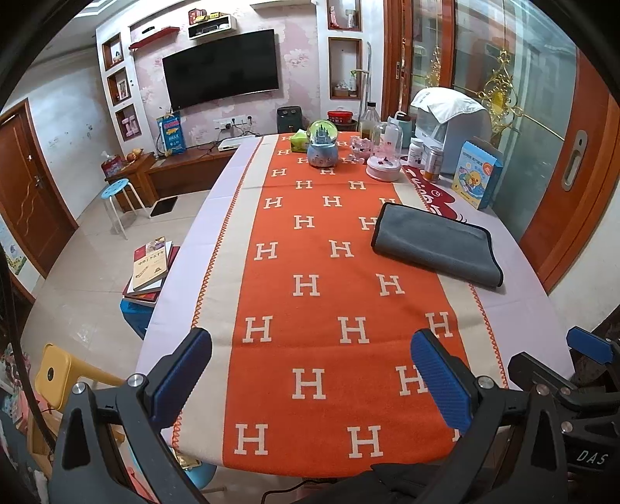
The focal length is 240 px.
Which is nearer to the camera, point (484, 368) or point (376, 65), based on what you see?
point (484, 368)

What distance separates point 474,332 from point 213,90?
250.4cm

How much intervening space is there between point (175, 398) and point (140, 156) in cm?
281.4

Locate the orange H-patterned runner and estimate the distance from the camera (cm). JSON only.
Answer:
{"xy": [317, 294], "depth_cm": 40.5}

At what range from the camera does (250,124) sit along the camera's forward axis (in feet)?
6.64

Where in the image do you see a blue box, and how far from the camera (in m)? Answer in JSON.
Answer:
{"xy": [478, 174], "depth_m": 0.519}

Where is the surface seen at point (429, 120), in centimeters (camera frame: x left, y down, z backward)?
(-43.7, -51.1, -66.3)

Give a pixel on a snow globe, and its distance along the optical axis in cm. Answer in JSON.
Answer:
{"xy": [323, 144], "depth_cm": 67.7}

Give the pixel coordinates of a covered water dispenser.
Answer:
(449,124)

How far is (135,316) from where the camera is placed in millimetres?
701

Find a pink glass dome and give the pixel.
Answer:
[383, 164]

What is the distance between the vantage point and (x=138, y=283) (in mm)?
667

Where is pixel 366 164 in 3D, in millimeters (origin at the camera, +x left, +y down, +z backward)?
(-196, -327, -737)

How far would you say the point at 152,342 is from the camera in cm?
34.5

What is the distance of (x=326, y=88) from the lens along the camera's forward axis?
1.71 m

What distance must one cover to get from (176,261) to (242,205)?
0.23 m

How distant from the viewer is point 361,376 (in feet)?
1.00

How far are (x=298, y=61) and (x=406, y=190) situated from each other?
6.218 ft

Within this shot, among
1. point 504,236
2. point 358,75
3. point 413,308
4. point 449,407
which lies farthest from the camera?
point 358,75

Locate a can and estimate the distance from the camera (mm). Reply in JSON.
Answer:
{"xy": [433, 164], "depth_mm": 625}

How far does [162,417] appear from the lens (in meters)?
0.06

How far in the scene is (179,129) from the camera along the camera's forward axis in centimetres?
193.0

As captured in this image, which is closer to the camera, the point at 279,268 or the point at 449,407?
the point at 449,407
